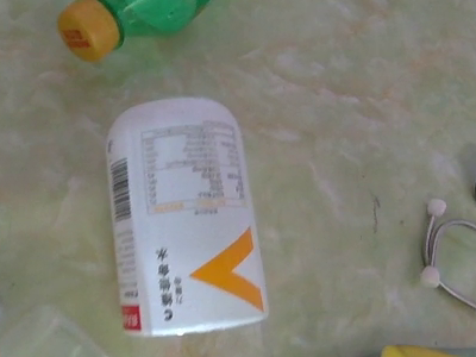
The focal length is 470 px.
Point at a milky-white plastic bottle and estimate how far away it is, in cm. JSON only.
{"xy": [188, 258], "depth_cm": 18.9}
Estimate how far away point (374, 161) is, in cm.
33.2
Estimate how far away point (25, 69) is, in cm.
25.5
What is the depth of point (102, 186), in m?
0.25
